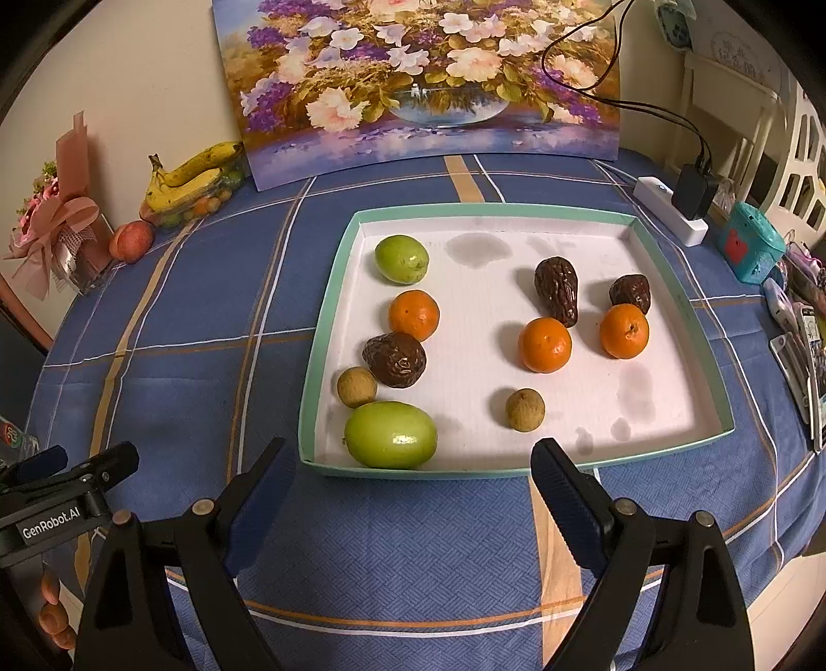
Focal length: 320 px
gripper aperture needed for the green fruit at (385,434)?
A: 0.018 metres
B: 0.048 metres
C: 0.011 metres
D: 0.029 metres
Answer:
B: 0.048 metres
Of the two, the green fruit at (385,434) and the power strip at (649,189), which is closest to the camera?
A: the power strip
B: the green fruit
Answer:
B: the green fruit
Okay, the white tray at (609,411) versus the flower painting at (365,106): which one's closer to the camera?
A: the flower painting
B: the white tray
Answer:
B: the white tray
